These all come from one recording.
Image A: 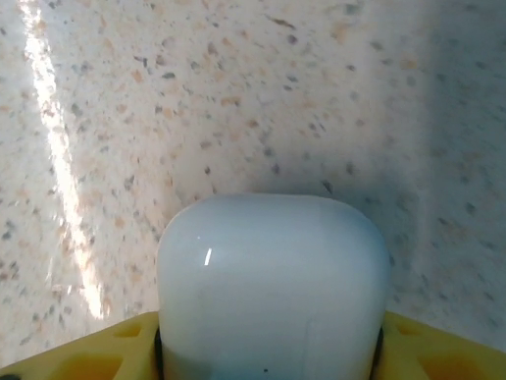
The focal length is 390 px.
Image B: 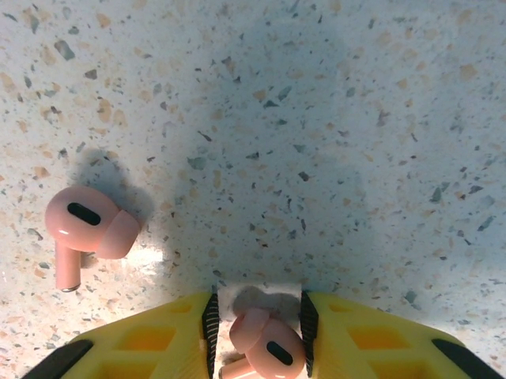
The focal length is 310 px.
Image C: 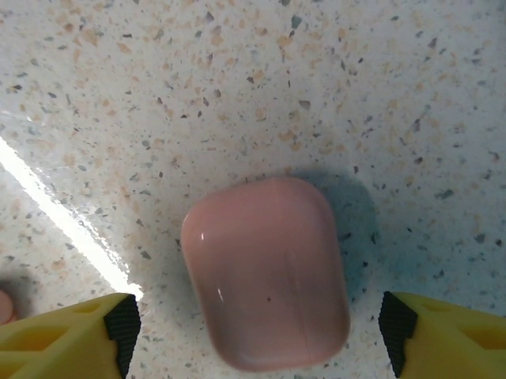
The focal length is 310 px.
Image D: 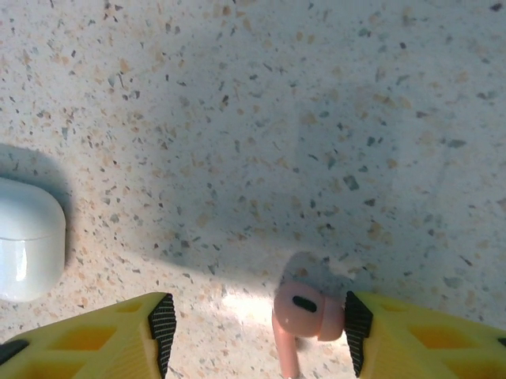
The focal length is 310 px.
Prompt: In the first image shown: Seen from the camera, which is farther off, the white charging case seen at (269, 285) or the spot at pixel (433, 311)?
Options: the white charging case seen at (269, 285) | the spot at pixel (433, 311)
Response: the spot at pixel (433, 311)

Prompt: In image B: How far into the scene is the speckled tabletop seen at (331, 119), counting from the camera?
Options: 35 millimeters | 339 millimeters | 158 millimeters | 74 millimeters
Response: 74 millimeters

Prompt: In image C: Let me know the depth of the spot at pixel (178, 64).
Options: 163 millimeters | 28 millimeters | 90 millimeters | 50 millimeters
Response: 90 millimeters

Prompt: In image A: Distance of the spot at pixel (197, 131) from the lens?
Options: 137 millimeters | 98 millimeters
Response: 98 millimeters

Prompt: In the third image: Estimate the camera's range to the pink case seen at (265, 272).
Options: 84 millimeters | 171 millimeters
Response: 84 millimeters

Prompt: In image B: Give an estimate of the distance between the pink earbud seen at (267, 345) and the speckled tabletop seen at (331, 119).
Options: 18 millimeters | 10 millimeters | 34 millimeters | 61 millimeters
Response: 61 millimeters

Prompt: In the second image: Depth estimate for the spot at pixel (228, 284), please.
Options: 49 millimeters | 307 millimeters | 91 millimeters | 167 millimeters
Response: 91 millimeters

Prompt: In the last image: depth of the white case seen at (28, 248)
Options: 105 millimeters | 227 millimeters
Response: 105 millimeters

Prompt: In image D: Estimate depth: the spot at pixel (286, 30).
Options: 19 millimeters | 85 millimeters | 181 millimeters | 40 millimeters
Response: 85 millimeters

